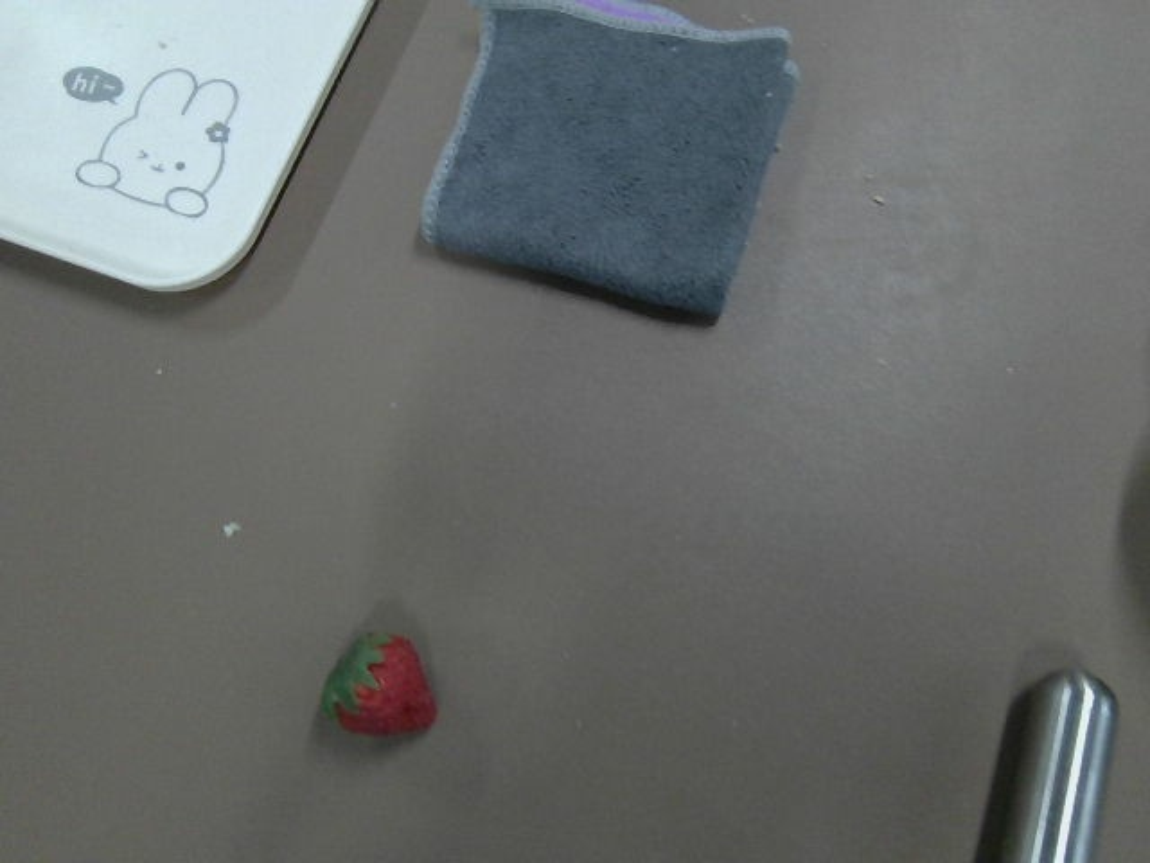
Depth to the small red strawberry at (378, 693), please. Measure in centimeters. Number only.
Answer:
26.2
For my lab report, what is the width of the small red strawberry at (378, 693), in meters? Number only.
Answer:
0.032
